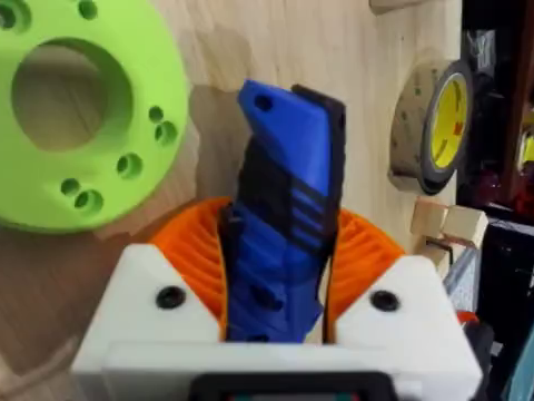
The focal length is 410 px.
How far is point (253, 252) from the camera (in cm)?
17.0
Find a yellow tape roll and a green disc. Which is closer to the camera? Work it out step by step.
Yellow tape roll: at (433, 111), depth ≈ 32.1 cm
Green disc: at (40, 189), depth ≈ 12.5 cm
Compare the depths: 12.5 < 32.1
Answer: green disc
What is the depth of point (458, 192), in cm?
318.7
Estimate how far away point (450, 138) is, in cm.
38.6
